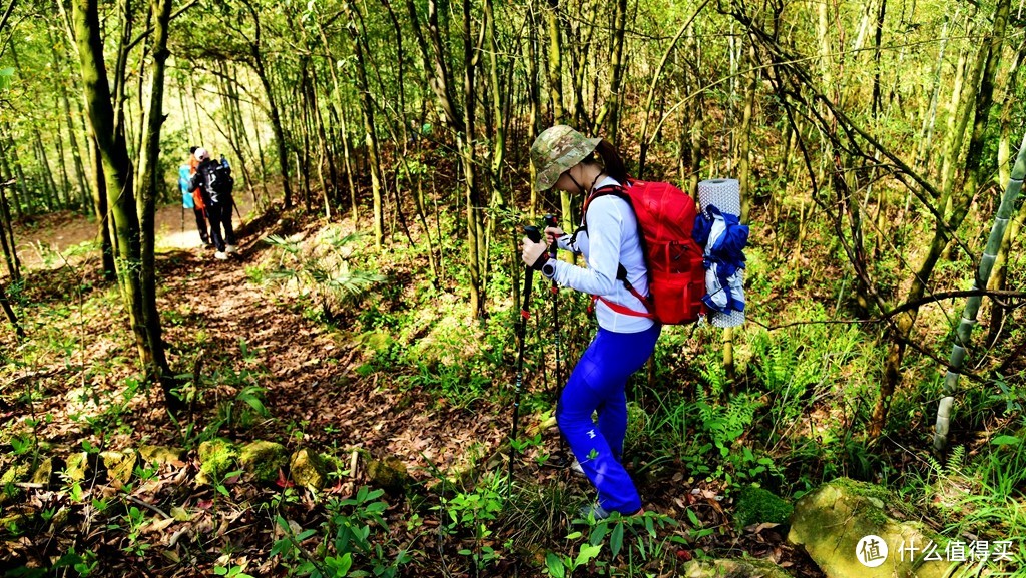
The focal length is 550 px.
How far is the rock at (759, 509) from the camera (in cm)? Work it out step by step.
Opposite edges: (735, 506), (792, 506)
Physical size ≈ 31.8 cm
Size in pixels = 792 − 735 = 57 px
Distance from the camera = focal length × physical size ÷ size in pixels = 550 × 31.8 ÷ 57 = 306.8 cm
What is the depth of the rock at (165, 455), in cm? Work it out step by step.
Opposite edges: (139, 452), (183, 460)
Physical size ≈ 28.6 cm
Size in pixels = √((183 − 139)² + (460 − 452)²) = 45 px
Distance from the camera = focal length × physical size ÷ size in pixels = 550 × 28.6 ÷ 45 = 349.6 cm
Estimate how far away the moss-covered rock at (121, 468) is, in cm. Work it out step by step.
Opposite edges: (100, 454), (137, 454)
Physical size ≈ 22.6 cm
Size in pixels = 137 − 100 = 37 px
Distance from the camera = focal length × physical size ÷ size in pixels = 550 × 22.6 ÷ 37 = 335.9 cm
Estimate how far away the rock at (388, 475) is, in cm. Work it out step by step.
Opposite edges: (366, 475), (409, 475)
Physical size ≈ 27.1 cm
Size in pixels = 409 − 366 = 43 px
Distance from the camera = focal length × physical size ÷ size in pixels = 550 × 27.1 ÷ 43 = 346.6 cm
